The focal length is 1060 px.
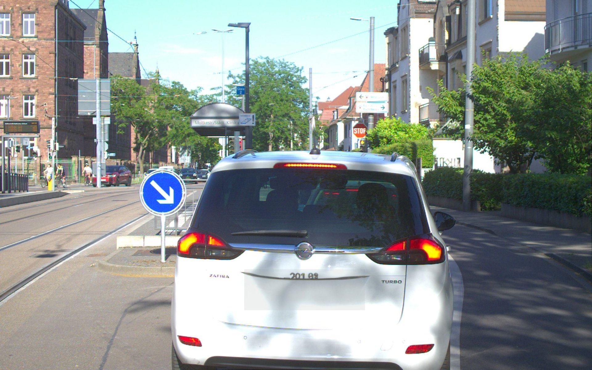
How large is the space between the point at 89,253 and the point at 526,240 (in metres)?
9.57

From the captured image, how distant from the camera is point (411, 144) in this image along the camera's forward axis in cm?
4824

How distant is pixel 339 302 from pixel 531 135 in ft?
82.7

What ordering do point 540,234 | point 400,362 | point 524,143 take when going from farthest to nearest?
point 524,143
point 540,234
point 400,362

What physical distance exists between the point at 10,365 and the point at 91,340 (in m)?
1.27

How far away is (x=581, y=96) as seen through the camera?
28279 millimetres

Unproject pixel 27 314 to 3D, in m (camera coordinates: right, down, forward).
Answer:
(-2.77, 1.37, 10.96)

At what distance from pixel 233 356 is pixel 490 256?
13.1 m

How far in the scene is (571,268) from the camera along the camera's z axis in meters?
17.0

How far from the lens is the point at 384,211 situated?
20.7 ft

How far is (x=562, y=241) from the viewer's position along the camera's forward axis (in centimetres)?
2216

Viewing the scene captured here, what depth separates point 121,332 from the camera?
31.8 feet

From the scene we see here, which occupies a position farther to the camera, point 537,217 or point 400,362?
point 537,217

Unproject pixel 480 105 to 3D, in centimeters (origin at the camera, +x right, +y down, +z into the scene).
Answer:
(608, -244, 3453)

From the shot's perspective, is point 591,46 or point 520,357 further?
point 591,46

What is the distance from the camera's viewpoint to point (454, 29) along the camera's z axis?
209 feet

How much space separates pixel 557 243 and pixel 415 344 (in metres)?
16.0

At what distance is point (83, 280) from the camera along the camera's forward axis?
46.4 ft

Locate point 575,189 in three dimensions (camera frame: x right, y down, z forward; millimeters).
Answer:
(6666, 194, 24985)

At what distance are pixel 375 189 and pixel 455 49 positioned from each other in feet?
190

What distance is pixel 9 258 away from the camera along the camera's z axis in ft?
57.1

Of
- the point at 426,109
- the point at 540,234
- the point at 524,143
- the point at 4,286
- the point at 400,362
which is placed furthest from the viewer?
the point at 426,109

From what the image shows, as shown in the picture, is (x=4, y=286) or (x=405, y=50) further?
(x=405, y=50)
